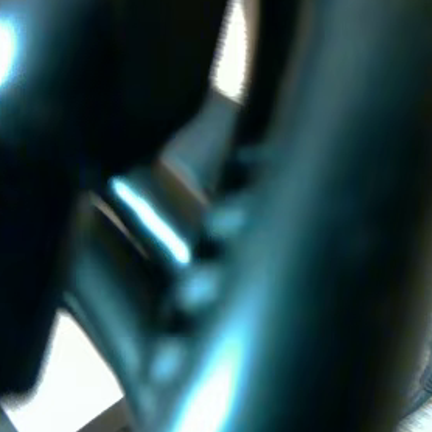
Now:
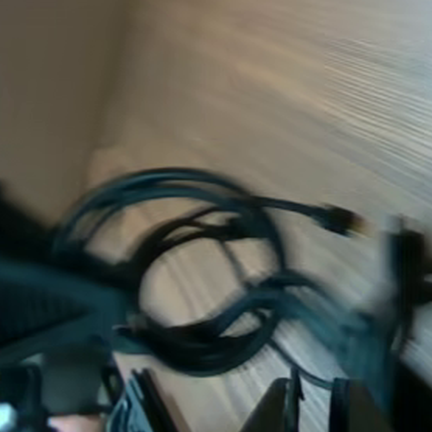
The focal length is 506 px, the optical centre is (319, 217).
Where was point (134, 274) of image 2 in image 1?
moved
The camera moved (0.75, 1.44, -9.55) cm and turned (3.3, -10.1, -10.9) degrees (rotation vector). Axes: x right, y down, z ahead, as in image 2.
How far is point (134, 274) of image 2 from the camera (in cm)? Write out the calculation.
Same point in image 1: it moved, so can't triangulate
Depth ≈ 20.8 cm
